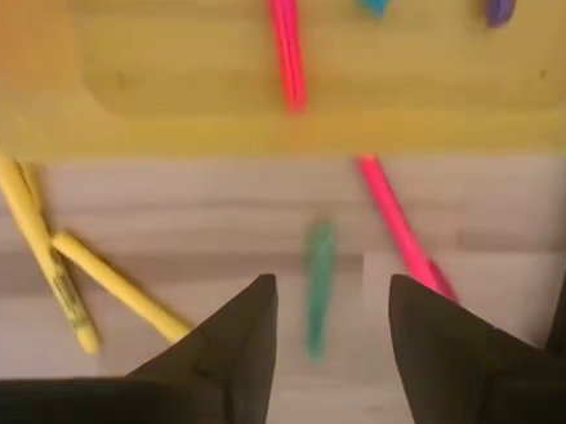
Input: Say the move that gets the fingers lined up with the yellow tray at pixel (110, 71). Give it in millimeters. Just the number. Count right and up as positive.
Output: -97, 53
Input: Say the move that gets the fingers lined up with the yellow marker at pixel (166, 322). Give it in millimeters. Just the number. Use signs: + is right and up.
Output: -83, -79
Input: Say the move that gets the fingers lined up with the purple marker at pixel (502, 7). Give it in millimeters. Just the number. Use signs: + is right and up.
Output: 80, 80
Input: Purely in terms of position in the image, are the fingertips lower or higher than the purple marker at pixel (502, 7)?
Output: lower
